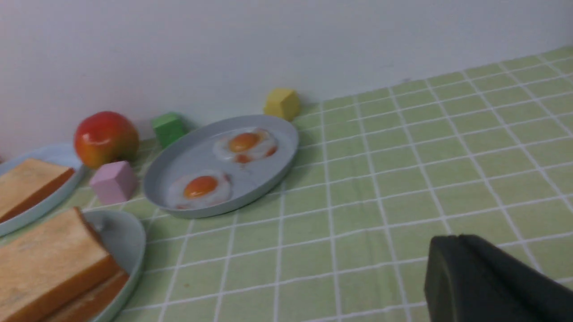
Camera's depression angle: 33°
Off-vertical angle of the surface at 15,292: 88°
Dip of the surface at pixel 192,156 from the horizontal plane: 3°
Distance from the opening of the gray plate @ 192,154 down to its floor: 1.7 centimetres
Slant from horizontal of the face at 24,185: 1°
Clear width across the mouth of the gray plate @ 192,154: 18.1 centimetres
